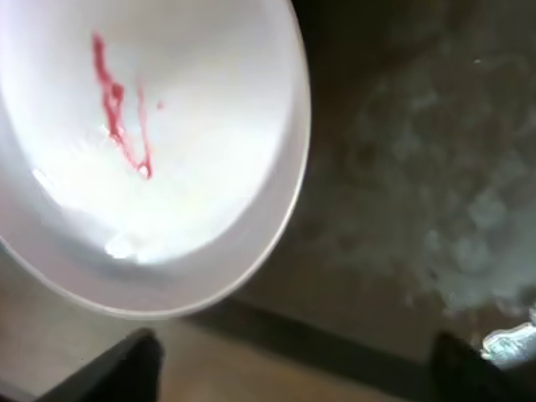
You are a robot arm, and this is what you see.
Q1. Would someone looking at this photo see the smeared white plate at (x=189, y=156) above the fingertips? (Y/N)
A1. Y.

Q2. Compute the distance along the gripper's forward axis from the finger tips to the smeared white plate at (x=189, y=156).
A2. Around 11 centimeters forward.

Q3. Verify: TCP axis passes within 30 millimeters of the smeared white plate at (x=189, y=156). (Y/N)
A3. N

